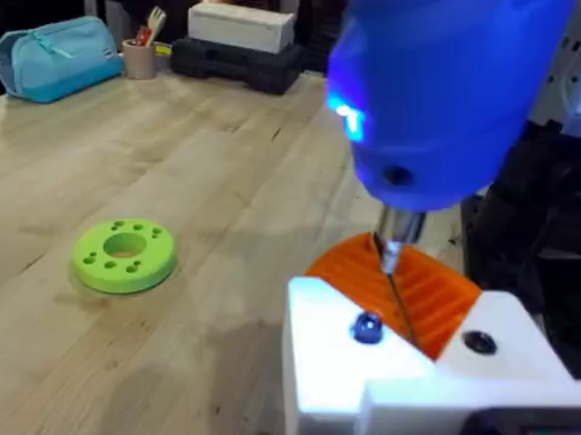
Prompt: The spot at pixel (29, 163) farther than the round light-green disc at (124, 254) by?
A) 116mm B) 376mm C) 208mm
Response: A

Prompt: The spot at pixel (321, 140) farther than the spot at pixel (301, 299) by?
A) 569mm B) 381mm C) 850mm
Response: A

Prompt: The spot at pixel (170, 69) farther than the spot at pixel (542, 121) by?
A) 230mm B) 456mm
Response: B

